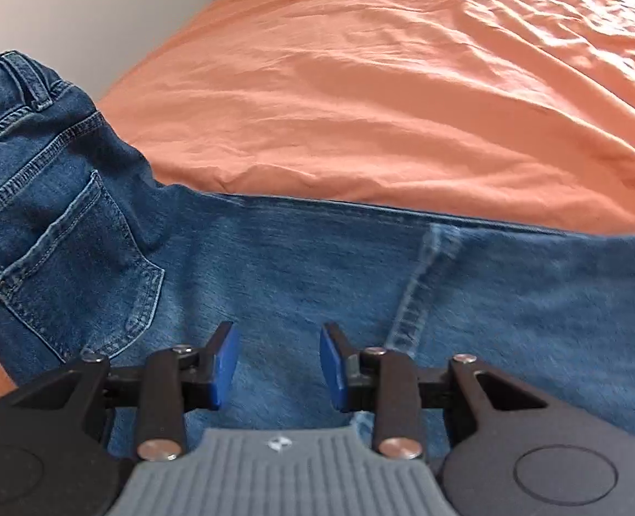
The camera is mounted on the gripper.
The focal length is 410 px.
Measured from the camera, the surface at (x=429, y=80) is 37.4 cm away.
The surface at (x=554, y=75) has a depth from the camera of 34.7 cm.
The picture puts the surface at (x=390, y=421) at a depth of 6.7 cm.
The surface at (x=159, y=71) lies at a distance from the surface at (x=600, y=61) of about 67.9 cm.
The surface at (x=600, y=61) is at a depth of 34.2 cm.
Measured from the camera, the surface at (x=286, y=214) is 32.5 cm away.
